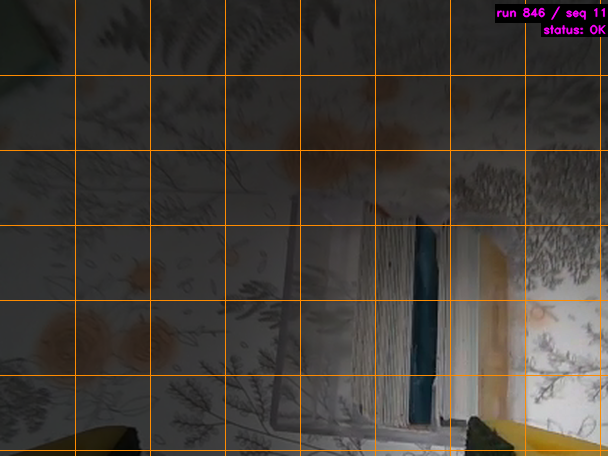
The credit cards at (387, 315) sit 9.0 in from the camera.
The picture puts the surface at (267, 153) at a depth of 13.0 in.
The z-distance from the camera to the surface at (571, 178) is 12.2 in.
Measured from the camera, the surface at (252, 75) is 13.6 in away.
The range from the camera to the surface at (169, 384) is 11.6 in.
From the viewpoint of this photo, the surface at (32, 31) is 13.9 in away.
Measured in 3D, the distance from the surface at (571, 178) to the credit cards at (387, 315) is 6.0 in.
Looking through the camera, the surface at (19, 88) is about 14.0 in away.
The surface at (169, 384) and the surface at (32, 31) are 9.3 in apart.
